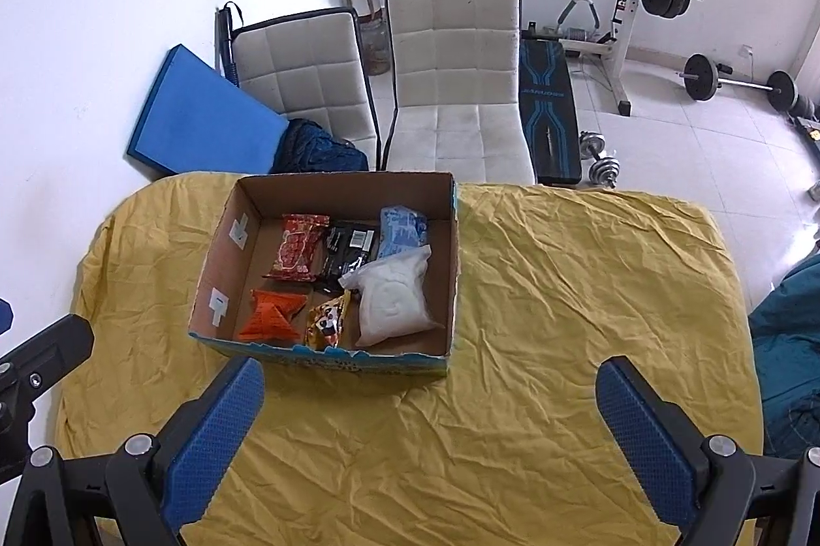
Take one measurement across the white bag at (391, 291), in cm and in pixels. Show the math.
Physical size ≈ 9.9 cm
Edges: (383, 259), (404, 334)
Size in the image = √((404 − 383)² + (334 − 259)²) = 78 px
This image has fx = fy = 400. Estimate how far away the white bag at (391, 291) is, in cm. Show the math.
Distance = focal length × physical size ÷ size in the image = 400 × 9.9 ÷ 78 = 50.8 cm
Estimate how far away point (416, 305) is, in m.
0.485
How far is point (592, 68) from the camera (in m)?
2.036
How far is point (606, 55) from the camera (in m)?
1.958
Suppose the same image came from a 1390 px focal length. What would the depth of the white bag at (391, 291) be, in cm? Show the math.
Distance = focal length × physical size ÷ size in the image = 1390 × 9.9 ÷ 78 = 176.4 cm
